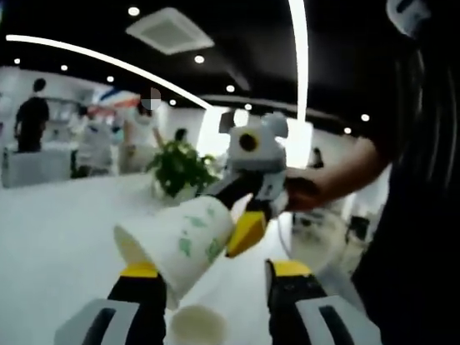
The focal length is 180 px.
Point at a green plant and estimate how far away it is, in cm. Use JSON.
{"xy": [179, 167], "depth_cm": 78.1}
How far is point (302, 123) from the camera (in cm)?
460.9
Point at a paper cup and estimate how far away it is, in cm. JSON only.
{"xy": [199, 220], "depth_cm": 13.2}
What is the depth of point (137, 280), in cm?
8.3
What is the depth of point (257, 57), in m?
2.539
